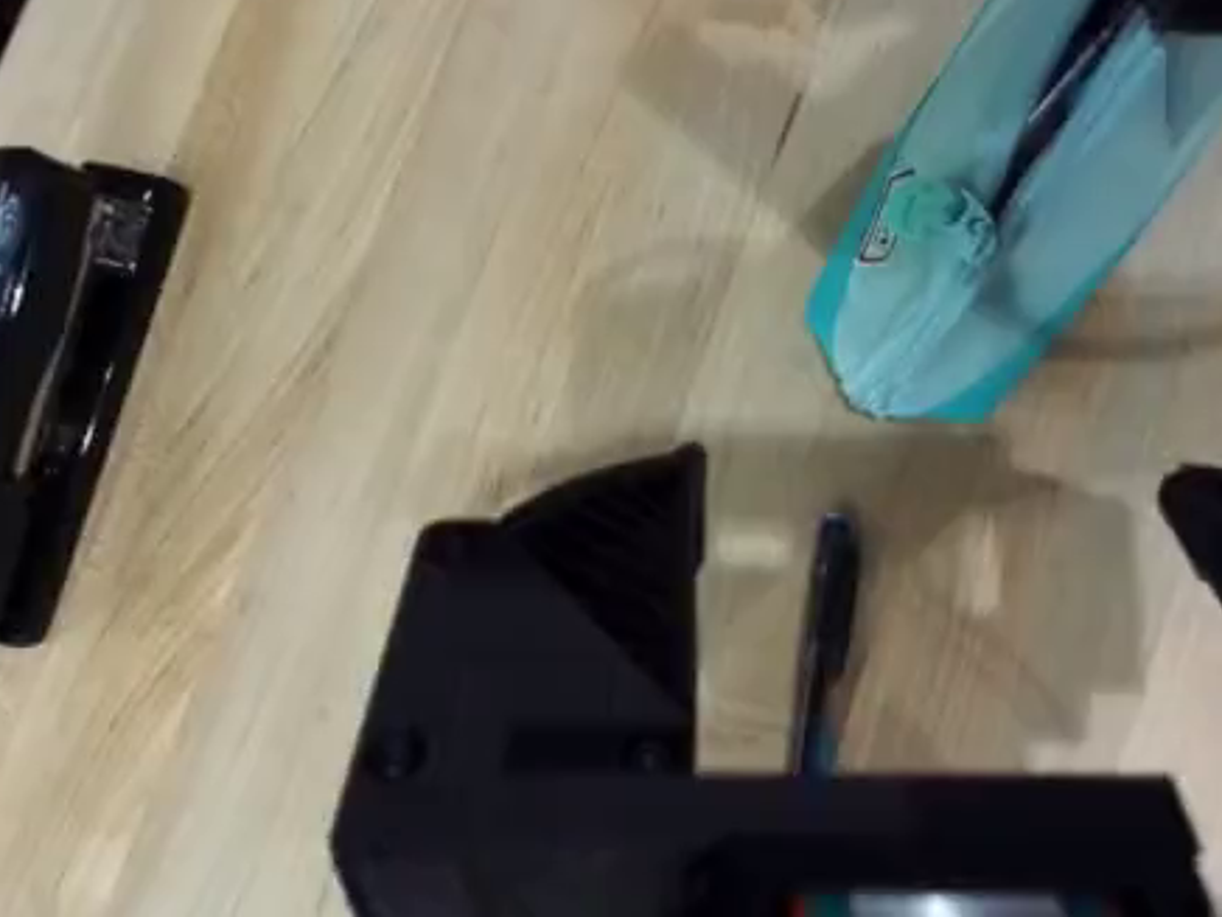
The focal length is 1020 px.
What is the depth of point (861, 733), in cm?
35.6
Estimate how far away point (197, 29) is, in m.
0.413
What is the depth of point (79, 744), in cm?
37.8
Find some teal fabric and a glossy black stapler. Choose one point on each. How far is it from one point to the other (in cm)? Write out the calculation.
Teal fabric: at (954, 287), depth ≈ 29.5 cm
Glossy black stapler: at (77, 225), depth ≈ 35.8 cm
Difference across the image ≈ 29.4 cm
Depth difference = 35.8 - 29.5 = 6.3 cm
Distance = √(difference across the image² + depth difference²) = √(29.4² + 6.3²) = 30.1 cm
